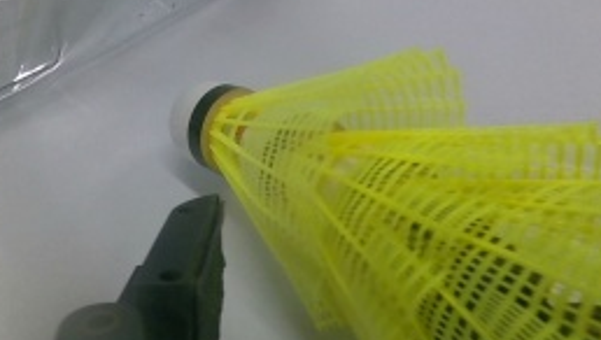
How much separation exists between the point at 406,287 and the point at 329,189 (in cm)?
2.3

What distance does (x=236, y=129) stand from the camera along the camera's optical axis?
0.117 metres

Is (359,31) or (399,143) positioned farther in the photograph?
(359,31)

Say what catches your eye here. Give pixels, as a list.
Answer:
- yellow mesh [464, 275]

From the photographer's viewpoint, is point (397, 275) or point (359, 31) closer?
point (397, 275)

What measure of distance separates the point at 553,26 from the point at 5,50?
0.220 meters

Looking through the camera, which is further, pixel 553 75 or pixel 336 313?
pixel 553 75

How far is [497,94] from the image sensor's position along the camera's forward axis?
0.180 metres

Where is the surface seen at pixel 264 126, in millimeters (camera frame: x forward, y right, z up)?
(109, -8, 9)

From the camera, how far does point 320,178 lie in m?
0.096

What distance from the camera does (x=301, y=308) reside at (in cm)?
12.8

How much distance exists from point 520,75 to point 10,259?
0.178m

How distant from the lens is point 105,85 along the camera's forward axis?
0.625 ft

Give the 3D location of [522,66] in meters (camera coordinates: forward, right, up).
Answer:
(0.189, 0.080, 0.037)

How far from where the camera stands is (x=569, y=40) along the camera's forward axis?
19.8 centimetres

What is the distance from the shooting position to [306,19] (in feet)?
0.706

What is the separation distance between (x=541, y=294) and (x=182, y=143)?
0.334ft

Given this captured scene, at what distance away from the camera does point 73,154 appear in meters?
0.166
